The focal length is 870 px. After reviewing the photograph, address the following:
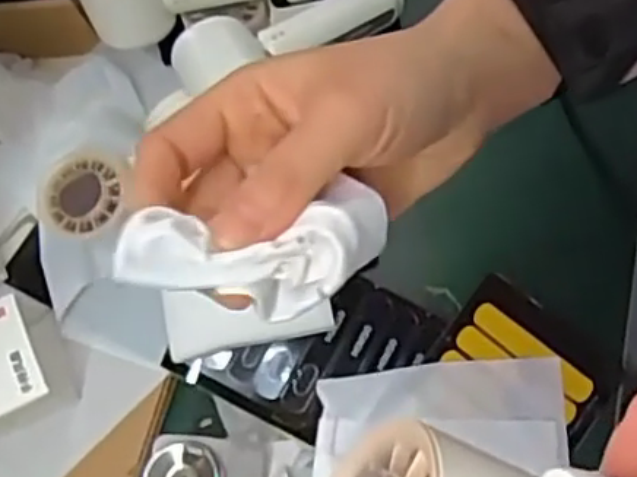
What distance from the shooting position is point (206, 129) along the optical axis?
0.919 ft

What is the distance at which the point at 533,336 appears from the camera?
57.6cm

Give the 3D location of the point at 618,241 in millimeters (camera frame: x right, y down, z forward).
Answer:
(213, 2, 598)

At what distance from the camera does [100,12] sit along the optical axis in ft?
1.90

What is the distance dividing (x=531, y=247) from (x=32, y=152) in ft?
1.13

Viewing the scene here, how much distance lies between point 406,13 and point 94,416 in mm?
363

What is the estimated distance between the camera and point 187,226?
0.824 feet

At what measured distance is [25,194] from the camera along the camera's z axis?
60.9cm

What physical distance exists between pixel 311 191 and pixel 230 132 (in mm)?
42

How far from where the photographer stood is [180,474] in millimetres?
463

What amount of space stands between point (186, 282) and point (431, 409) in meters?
0.36

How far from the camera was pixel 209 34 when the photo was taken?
56.3cm

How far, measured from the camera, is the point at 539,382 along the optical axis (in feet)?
1.87

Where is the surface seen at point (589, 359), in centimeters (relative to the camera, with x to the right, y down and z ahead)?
(18.2, 8.1, 57.3)

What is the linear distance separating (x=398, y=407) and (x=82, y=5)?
0.34 meters

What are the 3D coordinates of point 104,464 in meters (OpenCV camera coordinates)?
(-0.129, 0.138, 0.564)

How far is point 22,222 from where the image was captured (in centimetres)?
60.1

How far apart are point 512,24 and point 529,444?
344mm
